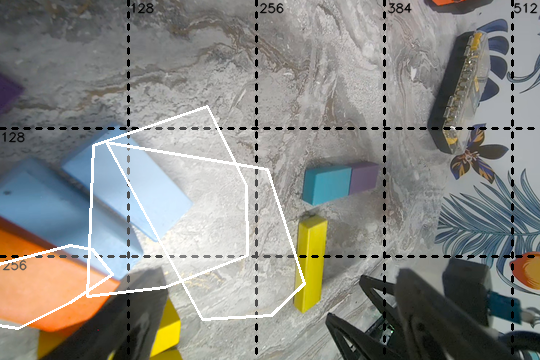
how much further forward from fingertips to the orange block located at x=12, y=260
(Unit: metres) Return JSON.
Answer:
{"answer_m": 0.007}
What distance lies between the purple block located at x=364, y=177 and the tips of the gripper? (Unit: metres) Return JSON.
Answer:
{"answer_m": 0.212}
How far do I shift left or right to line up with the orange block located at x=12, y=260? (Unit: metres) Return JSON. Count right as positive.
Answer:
{"right_m": -0.110}
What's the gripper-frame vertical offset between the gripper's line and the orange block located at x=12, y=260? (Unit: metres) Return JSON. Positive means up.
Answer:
{"up_m": 0.004}
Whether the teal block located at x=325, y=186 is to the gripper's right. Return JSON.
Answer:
{"answer": true}
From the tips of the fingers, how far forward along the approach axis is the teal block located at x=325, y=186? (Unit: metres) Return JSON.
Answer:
{"answer_m": 0.132}
